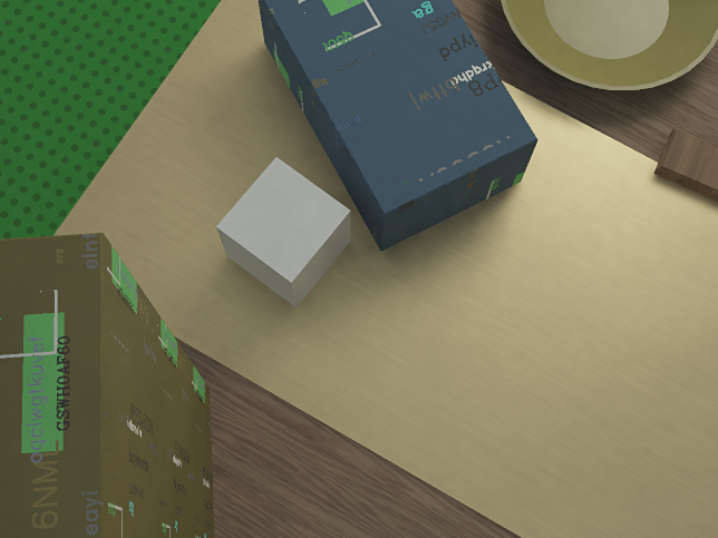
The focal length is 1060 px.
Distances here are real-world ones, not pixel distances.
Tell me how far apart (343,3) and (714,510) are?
0.362 m

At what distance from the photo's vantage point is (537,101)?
0.673 metres

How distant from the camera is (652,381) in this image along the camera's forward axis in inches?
24.40

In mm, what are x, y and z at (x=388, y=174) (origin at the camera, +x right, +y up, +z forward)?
(16, 53, 587)

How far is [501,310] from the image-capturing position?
63.2 centimetres

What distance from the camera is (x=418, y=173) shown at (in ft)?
1.926

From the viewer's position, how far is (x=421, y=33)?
613 mm

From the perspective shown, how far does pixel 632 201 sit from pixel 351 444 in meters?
0.230

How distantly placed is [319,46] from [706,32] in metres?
0.252

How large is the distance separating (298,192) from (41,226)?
2.727ft

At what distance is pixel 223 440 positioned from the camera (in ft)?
2.000

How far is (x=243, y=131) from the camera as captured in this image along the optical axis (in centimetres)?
66.5

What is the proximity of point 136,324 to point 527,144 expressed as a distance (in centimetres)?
27.8

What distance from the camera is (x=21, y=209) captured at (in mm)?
1349

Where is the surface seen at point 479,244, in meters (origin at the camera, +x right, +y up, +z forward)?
(0.074, 0.015, 0.644)

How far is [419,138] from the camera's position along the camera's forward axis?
1.946 feet

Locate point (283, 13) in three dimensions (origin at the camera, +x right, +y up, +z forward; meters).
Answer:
(-0.044, 0.148, 0.616)
